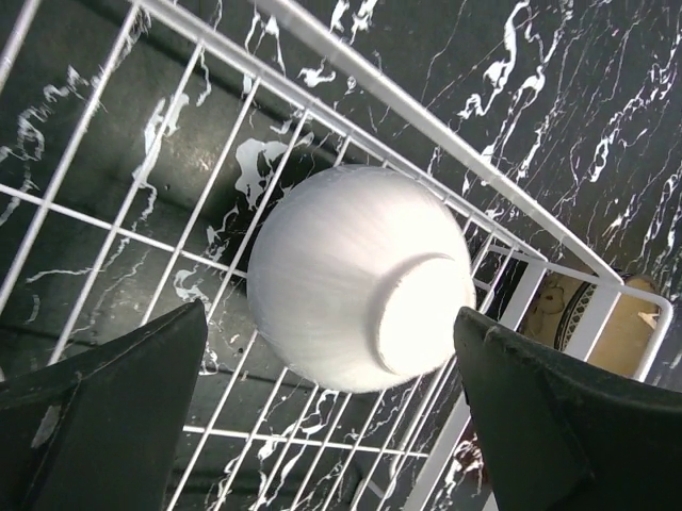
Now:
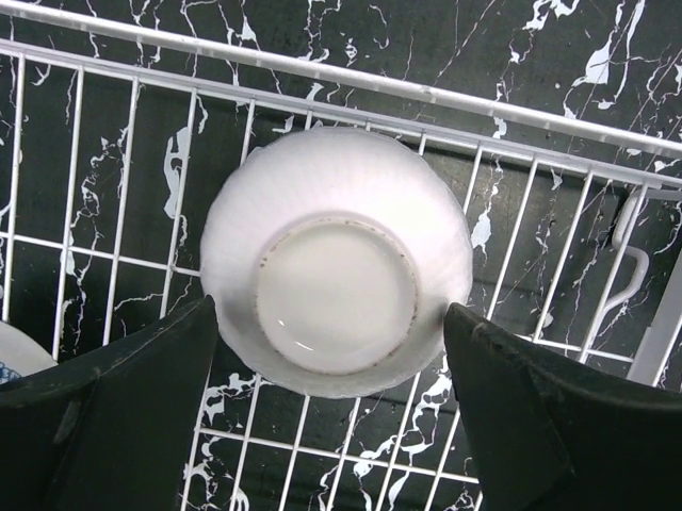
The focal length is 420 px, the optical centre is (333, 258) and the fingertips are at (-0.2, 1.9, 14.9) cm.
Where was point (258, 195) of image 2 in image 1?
[377, 219]
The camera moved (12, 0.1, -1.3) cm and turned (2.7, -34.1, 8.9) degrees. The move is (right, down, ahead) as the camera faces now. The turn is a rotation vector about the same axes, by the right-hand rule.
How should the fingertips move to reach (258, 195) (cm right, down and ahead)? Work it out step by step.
Same point in image 1: (377, 219)
Lens distortion: small
With the camera's turn undone = (377, 219) rotated by (-2.7, 34.1, -8.9) degrees = (676, 199)
Parallax in x = 676 − 258 = 418 px
Pixels from centre = 676 − 333 = 343 px
Depth = (focal length × move right − pixels from centre × move ahead) / parallax = (420 × 12 − 343 × (-1.3)) / 418 = (5040 − (-445.9)) / 418 = 5485.9 / 418 = 13.1 cm
Right of the camera = (x − centre x) × depth / focal length = (258 − 333) × 13.1 / 420 = -2.3 cm
Down from the camera = (y − centre y) × depth / focal length = (195 − 258) × 13.1 / 420 = -2.0 cm
From the fingertips = (right, down, depth) − fingertips = (-2.3, -2.0, 13.1) − (-0.2, 1.9, 14.9) = (-2.1, -3.9, -1.8) cm
Would closing now pinch that exact spot? no
